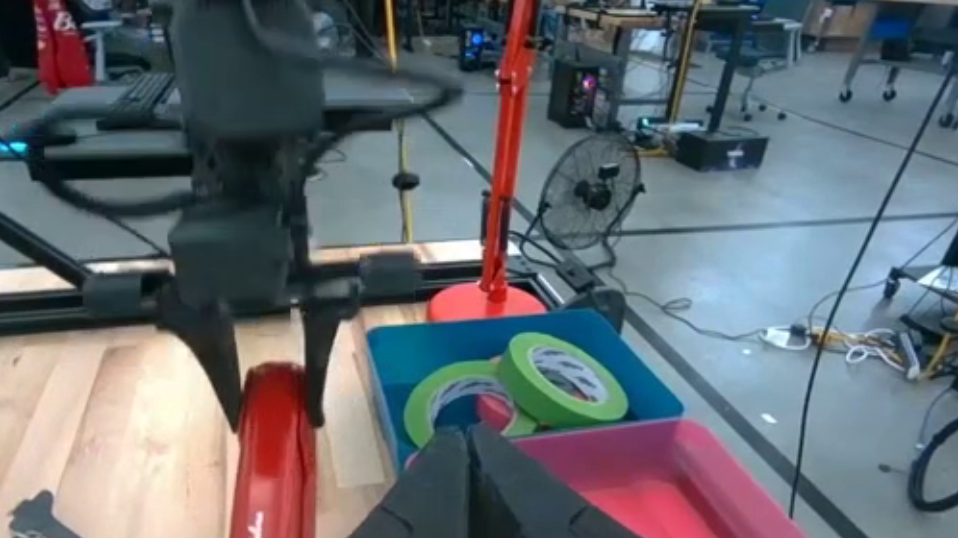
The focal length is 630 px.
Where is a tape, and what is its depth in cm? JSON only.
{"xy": [564, 391], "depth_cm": 55.2}
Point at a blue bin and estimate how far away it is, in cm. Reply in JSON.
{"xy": [410, 350], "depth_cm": 63.4}
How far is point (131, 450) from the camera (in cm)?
56.3
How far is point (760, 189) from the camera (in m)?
3.936
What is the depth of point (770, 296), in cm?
271.9
